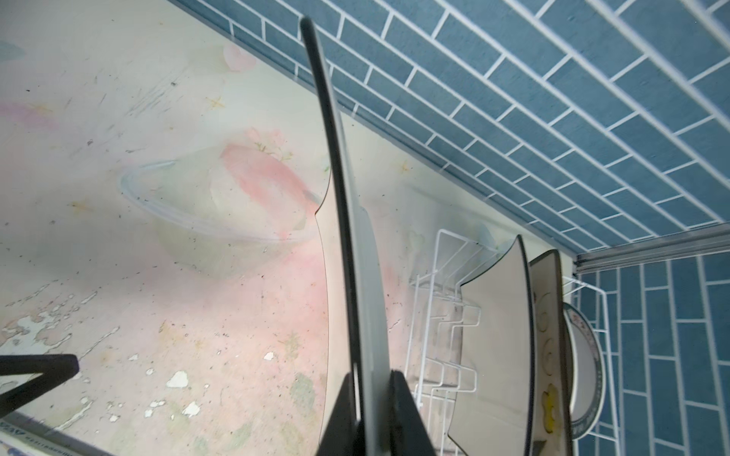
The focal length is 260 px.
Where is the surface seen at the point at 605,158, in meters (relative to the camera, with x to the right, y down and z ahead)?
(0.378, -0.122, 0.414)

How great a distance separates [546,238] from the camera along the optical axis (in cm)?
60.5

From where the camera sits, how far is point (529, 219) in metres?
0.597

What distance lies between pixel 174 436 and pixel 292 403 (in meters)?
0.131

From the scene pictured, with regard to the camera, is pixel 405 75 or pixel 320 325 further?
pixel 405 75

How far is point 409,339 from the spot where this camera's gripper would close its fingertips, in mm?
345

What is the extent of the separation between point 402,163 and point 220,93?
330 millimetres

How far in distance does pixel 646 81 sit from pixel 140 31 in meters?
0.710

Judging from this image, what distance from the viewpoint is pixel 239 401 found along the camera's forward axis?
0.324 m

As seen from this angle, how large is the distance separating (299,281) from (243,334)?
9.6 centimetres

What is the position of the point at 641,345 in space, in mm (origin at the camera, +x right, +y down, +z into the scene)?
(518, 190, 491)

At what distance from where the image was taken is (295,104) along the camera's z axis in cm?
46.0

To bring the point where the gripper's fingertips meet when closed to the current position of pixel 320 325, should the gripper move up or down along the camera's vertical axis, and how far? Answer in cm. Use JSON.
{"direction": "down", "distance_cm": 7.0}

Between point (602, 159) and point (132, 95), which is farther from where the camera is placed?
point (602, 159)

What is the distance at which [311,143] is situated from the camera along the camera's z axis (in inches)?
17.75

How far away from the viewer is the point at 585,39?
11.97 inches

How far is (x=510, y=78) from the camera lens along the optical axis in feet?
1.205

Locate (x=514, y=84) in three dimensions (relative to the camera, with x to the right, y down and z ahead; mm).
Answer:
(207, -209, 372)

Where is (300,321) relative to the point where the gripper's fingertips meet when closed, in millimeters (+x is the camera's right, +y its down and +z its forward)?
(-101, 62, 277)

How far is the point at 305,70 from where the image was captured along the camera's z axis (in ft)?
1.576

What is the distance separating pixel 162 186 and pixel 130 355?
0.668 ft

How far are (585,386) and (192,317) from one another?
0.520m

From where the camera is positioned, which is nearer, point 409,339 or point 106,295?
point 106,295

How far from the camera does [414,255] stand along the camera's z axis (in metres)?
0.466

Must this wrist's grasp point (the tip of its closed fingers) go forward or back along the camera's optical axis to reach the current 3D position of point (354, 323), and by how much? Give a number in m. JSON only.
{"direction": "back", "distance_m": 0.028}
